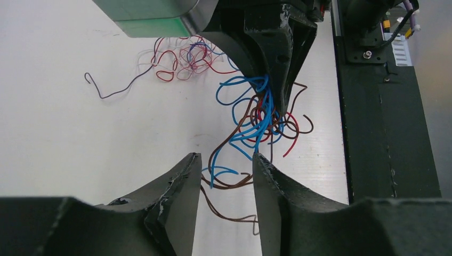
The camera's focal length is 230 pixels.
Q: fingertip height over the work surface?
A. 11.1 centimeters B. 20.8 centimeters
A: B
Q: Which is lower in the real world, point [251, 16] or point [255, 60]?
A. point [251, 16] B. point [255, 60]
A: B
